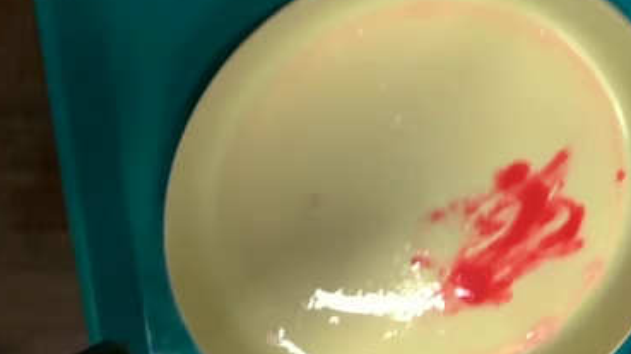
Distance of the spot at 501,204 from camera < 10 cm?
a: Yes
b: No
b
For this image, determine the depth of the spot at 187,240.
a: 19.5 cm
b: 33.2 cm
a
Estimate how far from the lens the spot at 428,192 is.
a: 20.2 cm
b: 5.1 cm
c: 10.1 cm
a
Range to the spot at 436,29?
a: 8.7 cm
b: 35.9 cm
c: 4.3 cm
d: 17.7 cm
d
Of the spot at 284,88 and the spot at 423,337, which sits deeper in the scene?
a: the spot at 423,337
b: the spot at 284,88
a
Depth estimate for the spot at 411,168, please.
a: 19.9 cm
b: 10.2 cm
a
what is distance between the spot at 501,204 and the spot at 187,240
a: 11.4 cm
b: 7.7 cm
a
